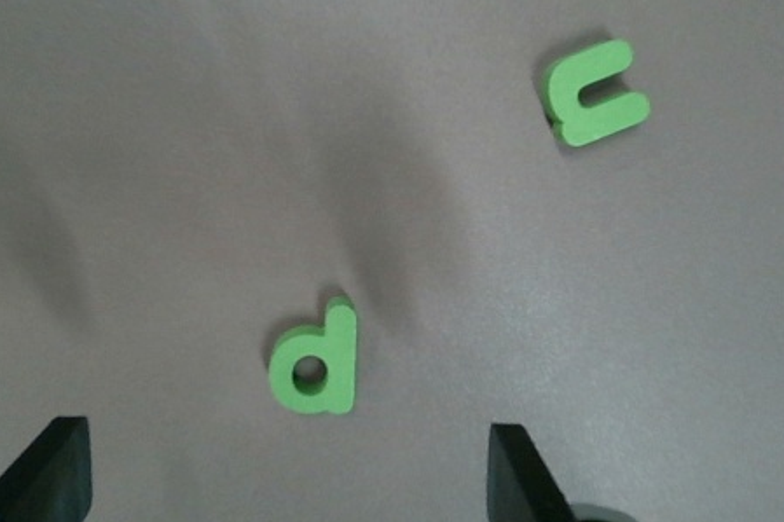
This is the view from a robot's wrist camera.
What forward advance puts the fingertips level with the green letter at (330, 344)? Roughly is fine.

~3 centimetres

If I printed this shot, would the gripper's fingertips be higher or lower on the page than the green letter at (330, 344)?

Lower

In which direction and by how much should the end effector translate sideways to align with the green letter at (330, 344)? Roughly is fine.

Right 1 centimetre

